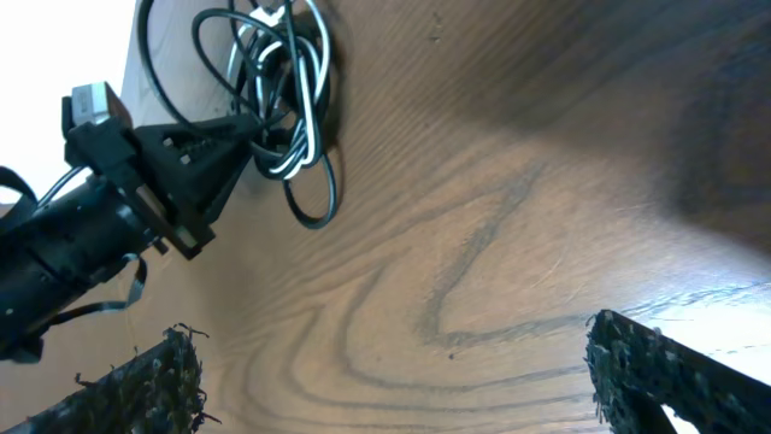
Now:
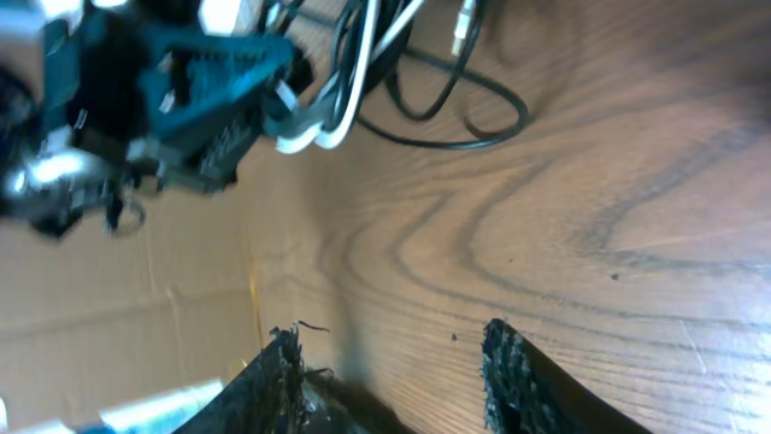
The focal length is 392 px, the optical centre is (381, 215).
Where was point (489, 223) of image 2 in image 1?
[355, 328]
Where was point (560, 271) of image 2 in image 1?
[415, 361]
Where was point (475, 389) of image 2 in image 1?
out of view
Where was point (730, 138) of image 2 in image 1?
[482, 234]
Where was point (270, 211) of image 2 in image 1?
hidden
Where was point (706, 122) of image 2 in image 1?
[467, 224]
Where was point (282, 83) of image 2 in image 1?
moved
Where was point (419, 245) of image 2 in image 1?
[306, 361]
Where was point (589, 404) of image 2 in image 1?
on the gripper
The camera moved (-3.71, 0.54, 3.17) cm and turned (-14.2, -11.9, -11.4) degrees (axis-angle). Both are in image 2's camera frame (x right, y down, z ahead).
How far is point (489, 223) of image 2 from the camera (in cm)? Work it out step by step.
Same point in image 1: (355, 328)
Lens distortion: small
With the camera's turn undone = (355, 328) rotated by (14.2, 11.9, 11.4) degrees = (424, 229)
Parallax in x = 424 - 489 = -65 px
Pixels from centre = 424 - 381 = 43 px
Depth = (focal length * move right - pixels from centre * move ahead) / parallax = (392 * (-3.71) - 43 * 3.17) / (-65) = (-1454.32 - 136.31) / (-65) = -1590.63 / (-65) = 24.5 cm
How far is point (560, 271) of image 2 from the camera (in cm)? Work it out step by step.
Same point in image 1: (415, 361)
Lens distortion: small
With the camera's turn undone = (415, 361) rotated by (14.2, 11.9, 11.4) degrees = (475, 273)
Parallax in x = 475 - 560 = -85 px
Pixels from centre = 475 - 381 = 94 px
Depth = (focal length * move right - pixels from centre * move ahead) / parallax = (392 * (-3.71) - 94 * 3.17) / (-85) = (-1454.32 - 297.98) / (-85) = -1752.3 / (-85) = 20.6 cm
